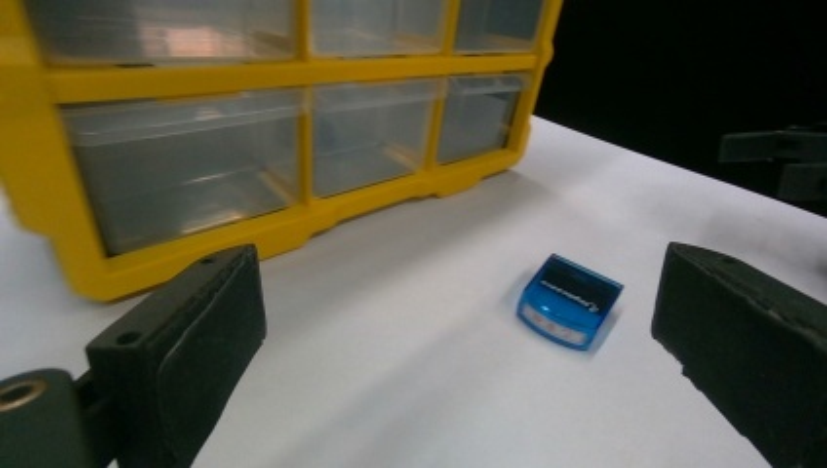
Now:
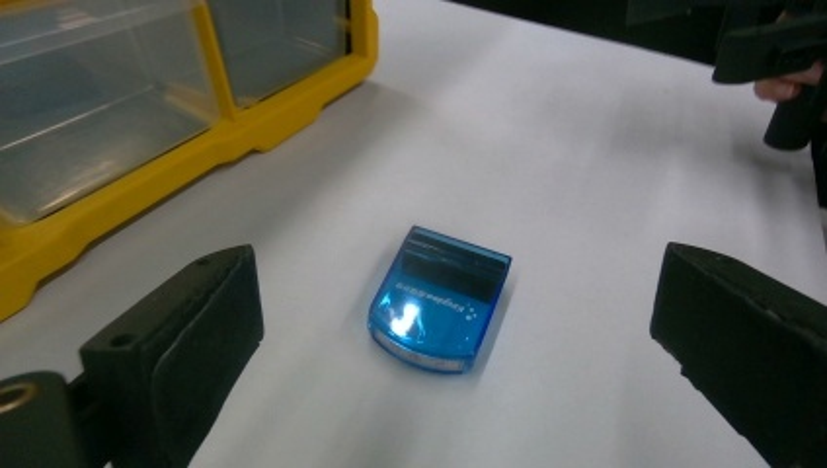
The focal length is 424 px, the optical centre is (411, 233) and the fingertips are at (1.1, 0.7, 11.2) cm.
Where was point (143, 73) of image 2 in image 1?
[375, 134]
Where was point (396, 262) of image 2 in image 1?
[539, 273]
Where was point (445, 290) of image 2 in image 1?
[574, 293]
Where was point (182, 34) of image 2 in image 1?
[417, 114]
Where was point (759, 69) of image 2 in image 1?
[812, 191]
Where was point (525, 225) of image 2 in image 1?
[633, 279]
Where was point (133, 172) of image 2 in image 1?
[369, 187]
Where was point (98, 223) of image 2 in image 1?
[347, 210]
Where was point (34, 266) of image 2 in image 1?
[314, 223]
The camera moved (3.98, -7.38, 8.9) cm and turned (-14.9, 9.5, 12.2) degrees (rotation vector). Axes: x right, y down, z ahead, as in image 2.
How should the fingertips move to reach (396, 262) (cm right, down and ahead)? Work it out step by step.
Match in image 1: (539, 273)
Lens distortion: small
With the camera's turn undone = (539, 273) rotated by (14.9, -9.5, -12.2) degrees = (461, 143)
Shift in y = 143 - 262 = -119 px
Pixels from centre = 143 - 233 = -90 px
Depth = (focal length * move down - pixels from centre * move ahead) / shift = (424 * (-7.38) - (-90) * 8.9) / (-119) = (-3129.12 - (-801)) / (-119) = -2328.12 / (-119) = 19.6 cm
Right of the camera = (x - centre x) * depth / focal length = (396 - 411) * 19.6 / 424 = -0.7 cm
Down from the camera = (y - centre y) * depth / focal length = (262 - 233) * 19.6 / 424 = 1.3 cm
From the fingertips = (right, down, depth) - fingertips = (-0.7, 1.3, 19.6) - (1.1, 0.7, 11.2) = (-1.8, 0.6, 8.4) cm
Between the fingers? no
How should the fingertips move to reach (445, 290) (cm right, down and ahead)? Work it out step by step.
Match in image 1: (574, 293)
Lens distortion: small
With the camera's turn undone = (574, 293) rotated by (14.9, -9.5, -12.2) degrees = (495, 155)
Shift in y = 155 - 290 = -135 px
Pixels from centre = 155 - 233 = -78 px
Depth = (focal length * move down - pixels from centre * move ahead) / shift = (424 * (-7.38) - (-78) * 8.9) / (-135) = (-3129.12 - (-694.2)) / (-135) = -2434.92 / (-135) = 18.0 cm
Right of the camera = (x - centre x) * depth / focal length = (445 - 411) * 18.0 / 424 = 1.4 cm
Down from the camera = (y - centre y) * depth / focal length = (290 - 233) * 18.0 / 424 = 2.4 cm
From the fingertips = (right, down, depth) - fingertips = (1.4, 2.4, 18.0) - (1.1, 0.7, 11.2) = (0.3, 1.7, 6.8) cm
Between the fingers? no
